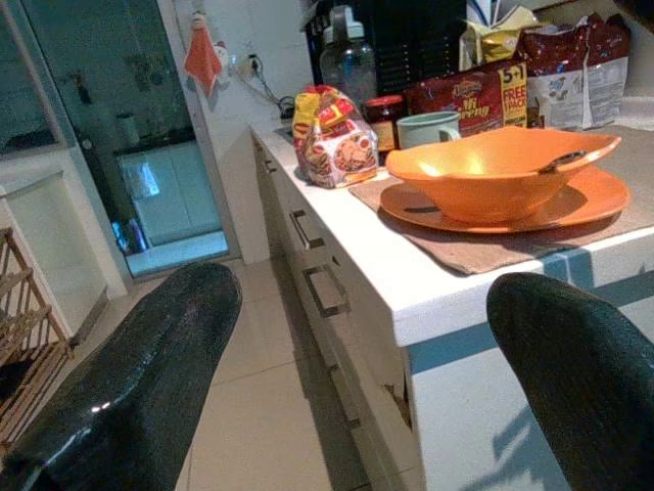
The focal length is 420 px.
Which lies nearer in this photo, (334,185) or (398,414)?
(398,414)

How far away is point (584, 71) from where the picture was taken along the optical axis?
0.629 m

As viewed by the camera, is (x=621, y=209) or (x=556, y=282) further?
(x=621, y=209)

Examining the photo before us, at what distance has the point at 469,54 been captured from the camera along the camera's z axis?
2.561 feet

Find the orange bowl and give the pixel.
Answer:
(501, 169)

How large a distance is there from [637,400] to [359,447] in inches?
38.24

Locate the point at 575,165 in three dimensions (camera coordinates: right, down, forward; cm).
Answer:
(18.1, -6.0, 30.5)

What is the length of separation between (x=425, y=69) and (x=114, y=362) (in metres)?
0.857

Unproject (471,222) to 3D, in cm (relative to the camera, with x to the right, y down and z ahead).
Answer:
(12.4, -2.1, 36.8)

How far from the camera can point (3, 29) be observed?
5.251 ft

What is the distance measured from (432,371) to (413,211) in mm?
163

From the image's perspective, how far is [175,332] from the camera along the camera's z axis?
0.228 feet

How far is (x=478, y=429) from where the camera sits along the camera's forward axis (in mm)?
371

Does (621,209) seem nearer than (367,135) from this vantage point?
Yes

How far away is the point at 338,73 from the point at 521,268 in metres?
0.506

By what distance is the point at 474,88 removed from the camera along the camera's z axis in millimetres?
622

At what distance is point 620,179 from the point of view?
1.380 ft

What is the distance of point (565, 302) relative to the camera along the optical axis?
0.253ft
